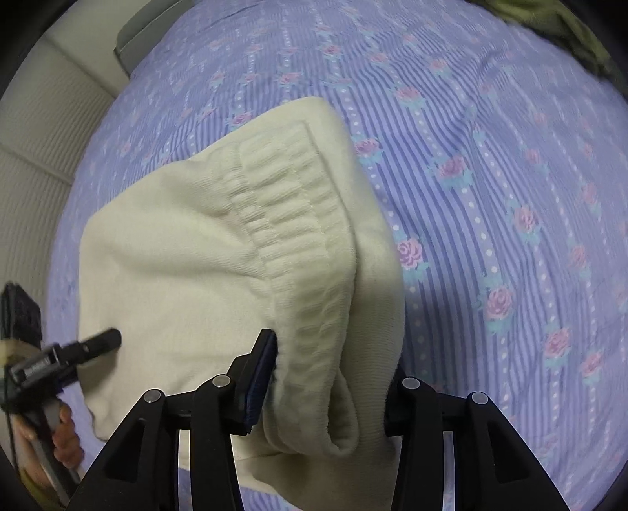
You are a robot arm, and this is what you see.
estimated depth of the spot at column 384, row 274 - 10.1 cm
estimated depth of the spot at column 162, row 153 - 23.5 cm
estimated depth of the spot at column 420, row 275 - 12.8 cm
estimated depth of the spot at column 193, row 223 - 14.4 cm
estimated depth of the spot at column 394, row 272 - 10.2 cm
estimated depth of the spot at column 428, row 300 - 12.4 cm
